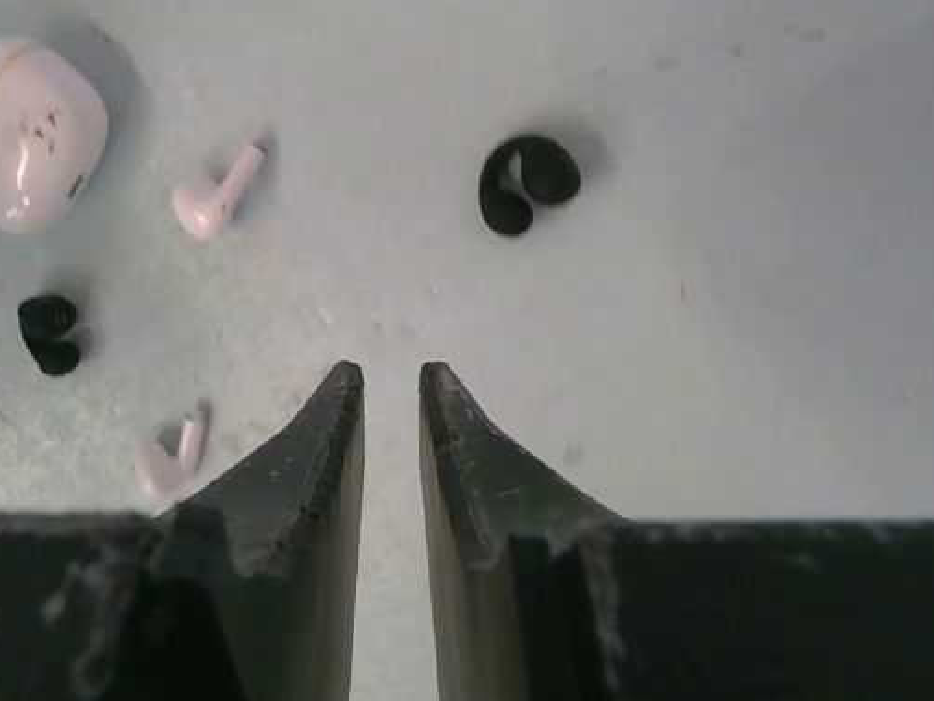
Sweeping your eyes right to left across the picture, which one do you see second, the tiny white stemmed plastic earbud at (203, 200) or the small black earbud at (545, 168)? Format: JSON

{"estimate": "the tiny white stemmed plastic earbud"}

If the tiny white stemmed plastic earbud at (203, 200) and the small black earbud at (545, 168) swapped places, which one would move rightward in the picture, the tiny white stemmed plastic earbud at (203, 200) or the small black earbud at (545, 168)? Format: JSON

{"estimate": "the tiny white stemmed plastic earbud"}

